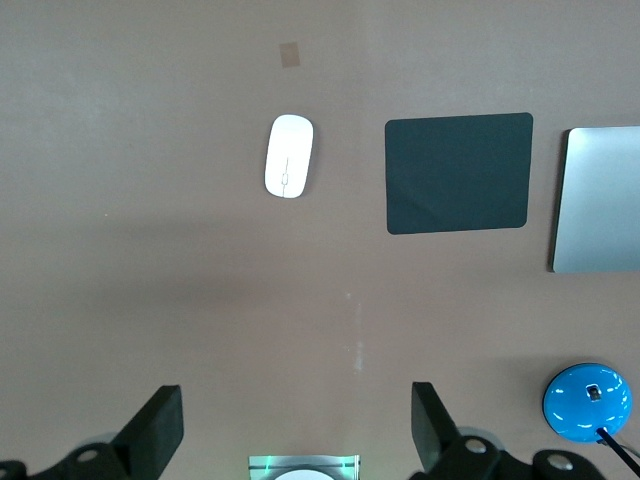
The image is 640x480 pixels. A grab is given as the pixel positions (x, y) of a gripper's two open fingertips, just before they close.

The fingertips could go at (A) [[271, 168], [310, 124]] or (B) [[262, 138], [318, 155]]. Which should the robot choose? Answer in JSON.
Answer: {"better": "B", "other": "finger_hits_object"}

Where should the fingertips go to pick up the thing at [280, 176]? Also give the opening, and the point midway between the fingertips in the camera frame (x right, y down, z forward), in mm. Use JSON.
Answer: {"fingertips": [[260, 153], [316, 163]], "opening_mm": 78, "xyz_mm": [-48, -120, 539]}

